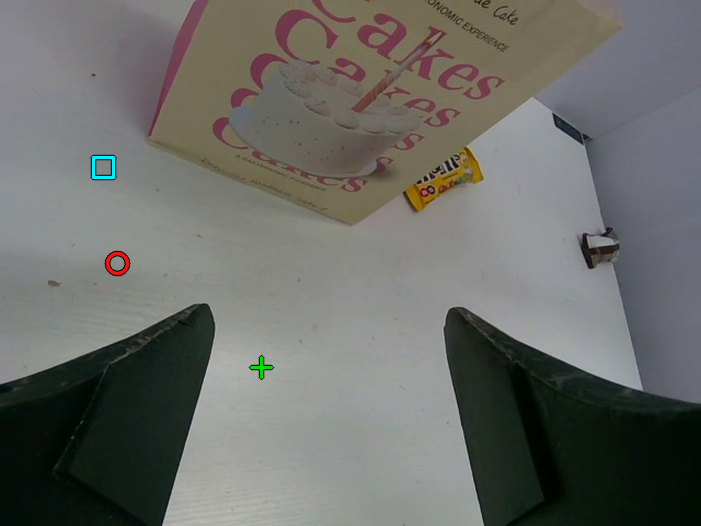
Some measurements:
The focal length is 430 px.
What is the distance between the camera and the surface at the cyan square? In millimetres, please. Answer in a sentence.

The distance between the lens and the surface at the cyan square is 316 mm.

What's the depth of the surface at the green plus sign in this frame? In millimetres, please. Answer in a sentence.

The depth at the surface at the green plus sign is 341 mm.

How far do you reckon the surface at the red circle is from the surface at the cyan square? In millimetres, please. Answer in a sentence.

As the crow flies, the surface at the red circle to the surface at the cyan square is 75 mm.

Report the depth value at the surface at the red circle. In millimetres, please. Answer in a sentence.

The surface at the red circle lies at roughly 303 mm from the camera.

